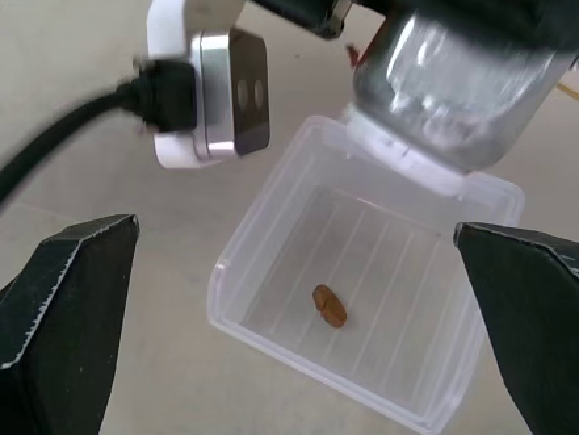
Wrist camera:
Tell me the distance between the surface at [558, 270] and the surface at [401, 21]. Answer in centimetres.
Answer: About 7.6 centimetres, straight-line.
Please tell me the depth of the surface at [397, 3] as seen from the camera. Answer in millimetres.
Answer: Close to 124 millimetres.
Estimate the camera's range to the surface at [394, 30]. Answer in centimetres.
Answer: 12.8 centimetres.
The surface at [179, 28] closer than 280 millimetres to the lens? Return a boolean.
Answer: True
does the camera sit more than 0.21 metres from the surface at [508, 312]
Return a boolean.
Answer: False
